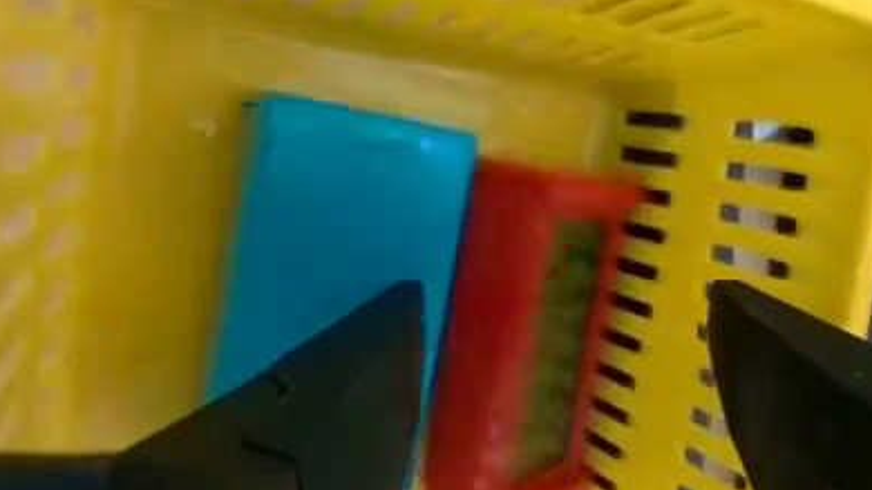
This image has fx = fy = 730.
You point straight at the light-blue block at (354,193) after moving 3cm left and 2cm up.
